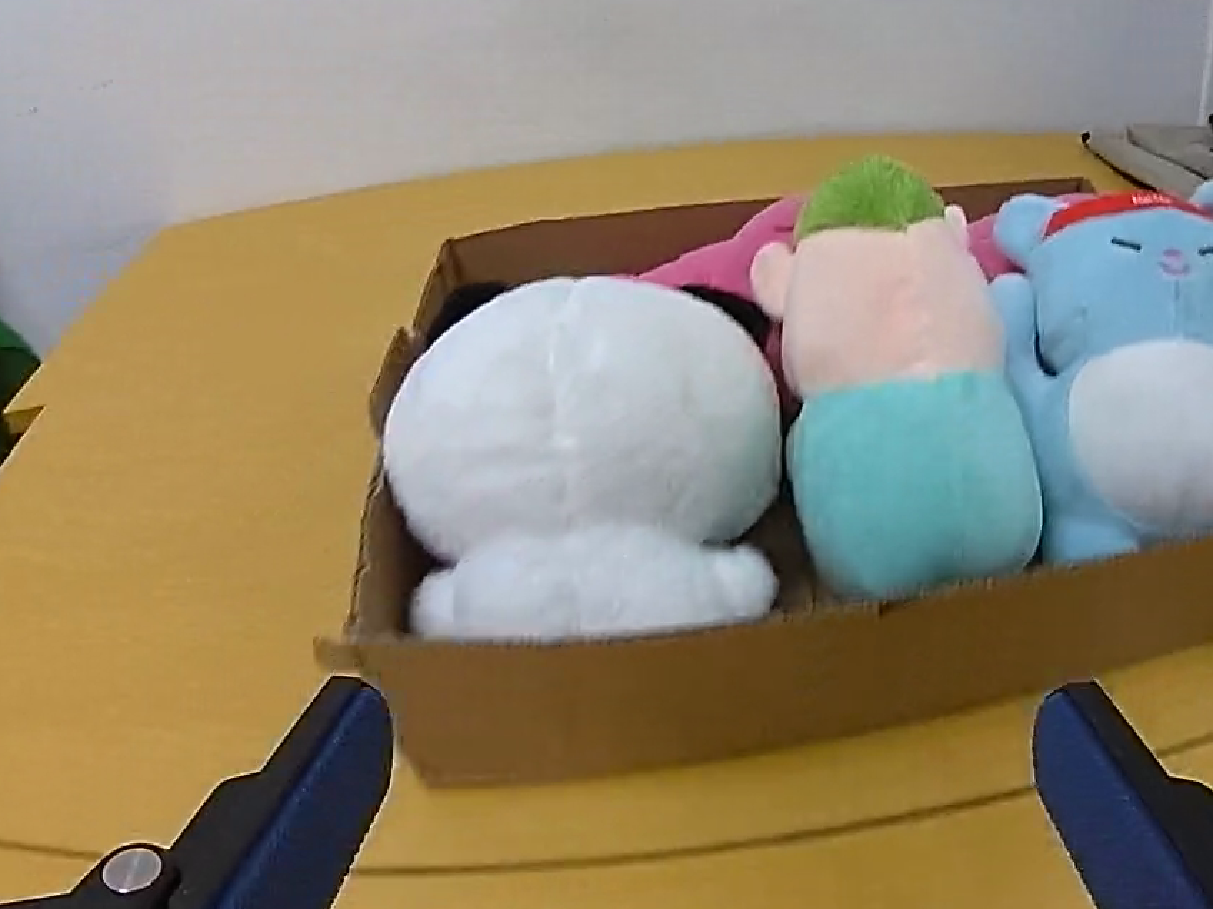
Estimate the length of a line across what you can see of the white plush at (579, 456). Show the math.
True size ≈ 15.3 cm
Edge pixels: (388, 471), (781, 441)
Apparent size = sqrt((781 - 388)^2 + (471 - 441)^2) = 394 px
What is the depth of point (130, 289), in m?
0.729
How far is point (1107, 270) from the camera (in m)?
0.352
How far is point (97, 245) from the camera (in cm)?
85.8
